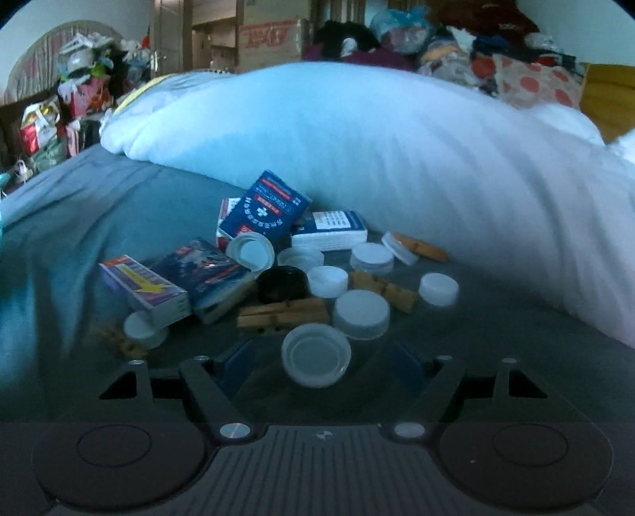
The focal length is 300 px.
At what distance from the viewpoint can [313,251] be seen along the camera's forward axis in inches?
10.53

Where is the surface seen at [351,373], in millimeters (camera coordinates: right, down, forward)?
(15, 59, 170)

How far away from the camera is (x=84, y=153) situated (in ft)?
2.380

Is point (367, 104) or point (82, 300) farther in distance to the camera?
point (367, 104)

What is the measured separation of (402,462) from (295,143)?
355 millimetres

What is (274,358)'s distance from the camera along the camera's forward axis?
177 millimetres

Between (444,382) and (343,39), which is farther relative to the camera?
(343,39)

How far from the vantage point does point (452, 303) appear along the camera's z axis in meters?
0.220

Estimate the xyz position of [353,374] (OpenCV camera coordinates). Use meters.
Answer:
(0.016, 0.060, 0.169)

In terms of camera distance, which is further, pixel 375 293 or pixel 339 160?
pixel 339 160

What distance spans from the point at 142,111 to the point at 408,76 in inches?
29.55

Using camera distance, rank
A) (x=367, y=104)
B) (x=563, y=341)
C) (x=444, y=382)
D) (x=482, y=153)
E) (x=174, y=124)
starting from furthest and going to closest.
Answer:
(x=174, y=124), (x=367, y=104), (x=482, y=153), (x=563, y=341), (x=444, y=382)

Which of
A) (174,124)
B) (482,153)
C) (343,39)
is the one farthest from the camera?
(343,39)

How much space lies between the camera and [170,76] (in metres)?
0.755

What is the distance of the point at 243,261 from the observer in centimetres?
24.1

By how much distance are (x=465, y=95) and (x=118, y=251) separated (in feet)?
1.458

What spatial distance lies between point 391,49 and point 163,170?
1.375m

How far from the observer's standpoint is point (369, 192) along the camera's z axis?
300 mm

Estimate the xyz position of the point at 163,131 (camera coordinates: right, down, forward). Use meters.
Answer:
(-0.309, -0.271, 0.458)

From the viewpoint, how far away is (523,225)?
8.68 inches

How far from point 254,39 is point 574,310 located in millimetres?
1851

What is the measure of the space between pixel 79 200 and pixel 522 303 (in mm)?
651

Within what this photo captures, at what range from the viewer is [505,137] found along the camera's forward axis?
0.248 m
